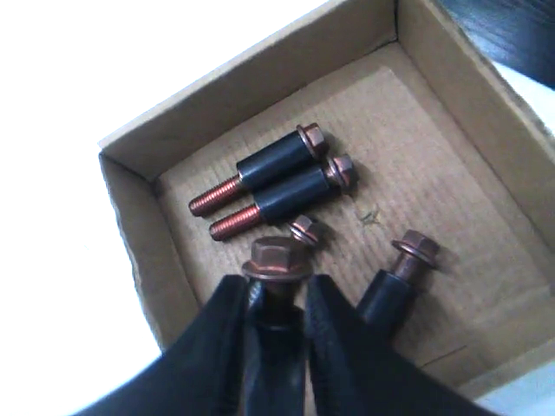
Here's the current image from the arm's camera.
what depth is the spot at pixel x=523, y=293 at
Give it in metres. 0.174 metres
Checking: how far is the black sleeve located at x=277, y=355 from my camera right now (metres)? 0.103 metres
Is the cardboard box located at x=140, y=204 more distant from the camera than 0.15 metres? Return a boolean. true
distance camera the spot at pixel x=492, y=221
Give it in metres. 0.184 metres
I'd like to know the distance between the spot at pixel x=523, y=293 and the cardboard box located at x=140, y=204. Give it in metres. 0.173 metres
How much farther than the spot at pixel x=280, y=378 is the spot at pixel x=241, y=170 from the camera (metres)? 0.099 metres
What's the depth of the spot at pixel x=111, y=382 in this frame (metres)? 0.207 metres
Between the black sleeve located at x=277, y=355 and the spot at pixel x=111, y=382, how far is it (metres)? 0.141 metres
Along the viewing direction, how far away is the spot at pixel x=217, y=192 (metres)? 0.206 metres
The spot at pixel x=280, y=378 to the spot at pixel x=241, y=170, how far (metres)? 0.114 metres
